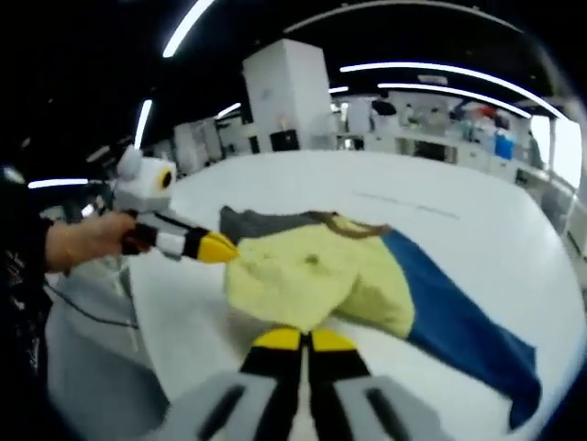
pixel (279, 119) z-depth:
256 cm
3D dist the white pillar at (289, 92) to pixel (295, 102):
21 cm
depth to the blue sleeve at (458, 322):
16 cm
dist pixel (173, 296) to the blue sleeve at (458, 322):
44 cm
camera depth of the white pillar at (289, 92):
223 cm
